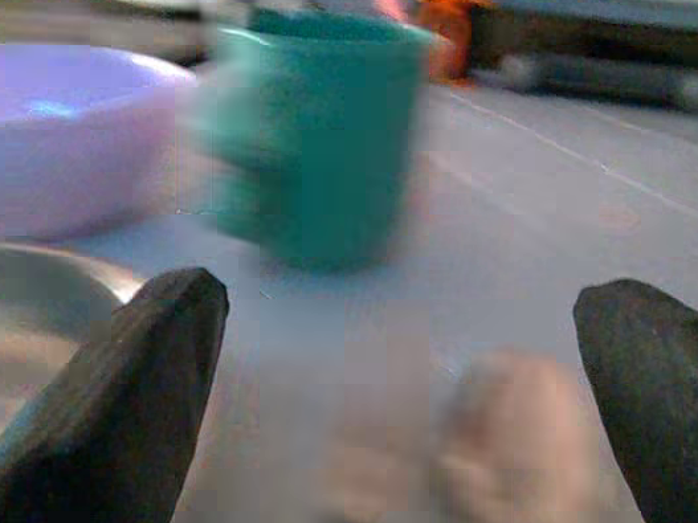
Let me know the depth of the blurred fork seen at 358,478. approx. 4.9 inches
distance camera the spoon seen at 517,464 approx. 5.1 inches
How far does the point at 256,274 lie from the point of view of this shot? approx. 8.3 inches
Nearer to camera: the point at 627,193, or the point at 461,58? the point at 627,193
is the point at 424,510 behind the point at 494,396 depth-wise
Return a boolean. false
Kindly provide the distance between the point at 627,193 and the blurred fork seen at 358,478. approx. 11.1 inches
how far is the spoon seen at 517,464 from the point at 424,510 in real life approx. 1.1 inches
The point at 101,269 is how far from the camera? approx. 6.5 inches
